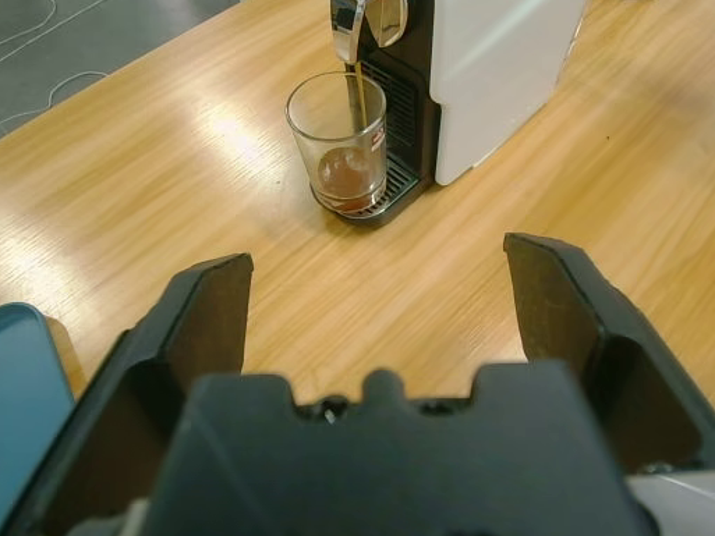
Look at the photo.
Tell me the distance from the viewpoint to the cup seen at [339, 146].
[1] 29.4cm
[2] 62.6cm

1

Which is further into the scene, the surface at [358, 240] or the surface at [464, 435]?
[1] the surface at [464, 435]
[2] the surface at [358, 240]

2

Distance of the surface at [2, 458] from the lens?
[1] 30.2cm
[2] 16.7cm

1

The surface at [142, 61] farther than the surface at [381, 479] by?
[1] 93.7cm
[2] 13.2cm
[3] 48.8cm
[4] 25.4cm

3

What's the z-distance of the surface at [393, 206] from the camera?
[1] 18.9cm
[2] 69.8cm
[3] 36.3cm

3

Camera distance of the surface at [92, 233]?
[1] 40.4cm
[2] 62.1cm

1

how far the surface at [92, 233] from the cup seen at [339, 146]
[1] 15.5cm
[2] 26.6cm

2

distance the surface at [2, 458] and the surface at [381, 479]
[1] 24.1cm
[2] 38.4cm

2

